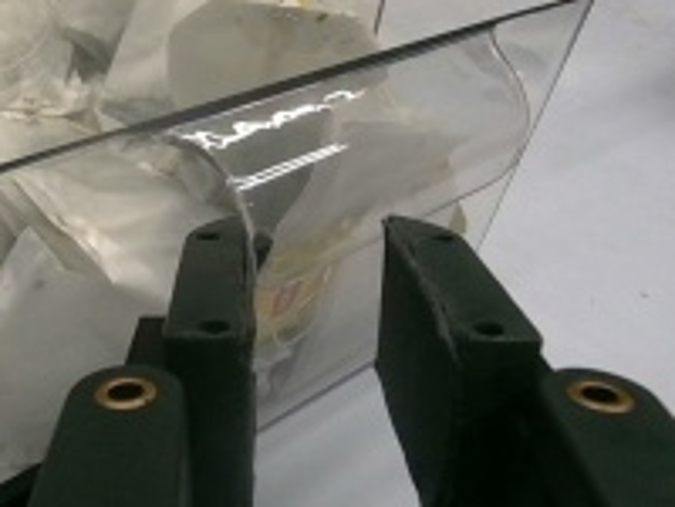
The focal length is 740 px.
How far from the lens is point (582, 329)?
0.776 ft

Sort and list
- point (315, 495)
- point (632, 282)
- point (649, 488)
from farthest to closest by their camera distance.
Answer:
point (632, 282) → point (315, 495) → point (649, 488)

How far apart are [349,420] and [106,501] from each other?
14.3 cm

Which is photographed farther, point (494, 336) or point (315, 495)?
point (315, 495)

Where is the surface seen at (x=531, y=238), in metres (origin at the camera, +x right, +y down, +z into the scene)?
(0.066, -0.005, 0.266)

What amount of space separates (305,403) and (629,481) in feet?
0.43

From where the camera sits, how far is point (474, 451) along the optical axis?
7.8 centimetres

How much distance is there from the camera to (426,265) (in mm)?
91

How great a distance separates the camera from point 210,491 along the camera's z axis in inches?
2.98

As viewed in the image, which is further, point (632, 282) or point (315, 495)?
point (632, 282)

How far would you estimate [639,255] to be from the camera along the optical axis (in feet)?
0.89

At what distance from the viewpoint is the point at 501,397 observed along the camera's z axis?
0.08m

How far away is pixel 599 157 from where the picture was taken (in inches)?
12.48

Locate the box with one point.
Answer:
[180,147]

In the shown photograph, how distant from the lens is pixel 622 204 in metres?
0.29

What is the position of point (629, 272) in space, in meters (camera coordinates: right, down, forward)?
(0.098, 0.006, 0.262)

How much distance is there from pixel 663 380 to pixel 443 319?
17.2 cm

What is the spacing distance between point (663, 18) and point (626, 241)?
0.776 feet
